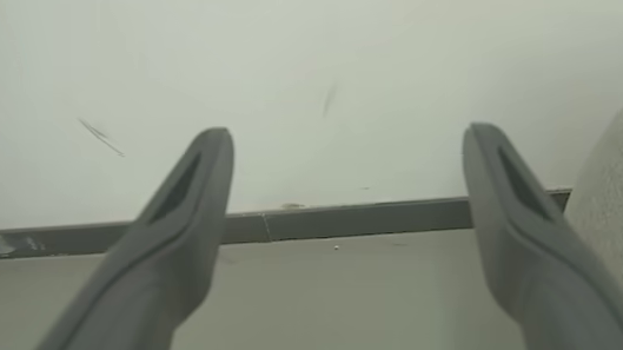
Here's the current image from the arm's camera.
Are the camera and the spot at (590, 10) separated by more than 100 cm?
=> No.
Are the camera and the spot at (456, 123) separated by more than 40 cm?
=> Yes.
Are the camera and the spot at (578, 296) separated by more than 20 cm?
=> No.
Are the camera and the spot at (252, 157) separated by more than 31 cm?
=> Yes.
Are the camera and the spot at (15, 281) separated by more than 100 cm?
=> No.
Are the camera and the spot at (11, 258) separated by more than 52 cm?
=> Yes.
